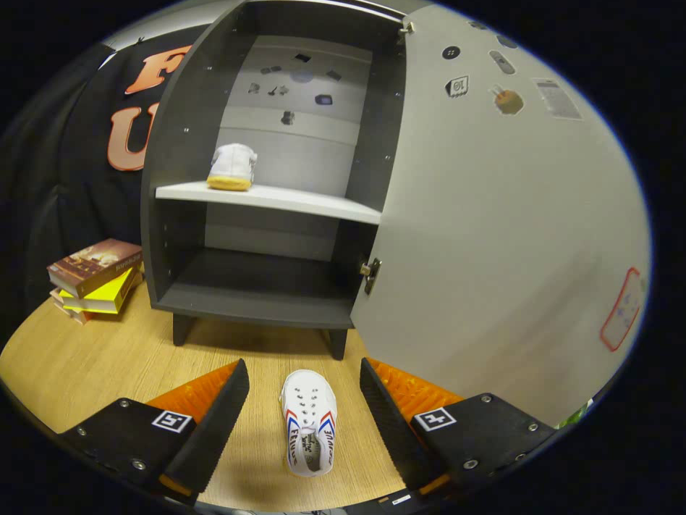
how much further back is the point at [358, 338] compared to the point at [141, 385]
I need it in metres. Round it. 0.32 meters
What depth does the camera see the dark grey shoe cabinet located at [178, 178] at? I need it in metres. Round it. 0.31 meters
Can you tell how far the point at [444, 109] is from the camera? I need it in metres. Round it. 0.22 meters
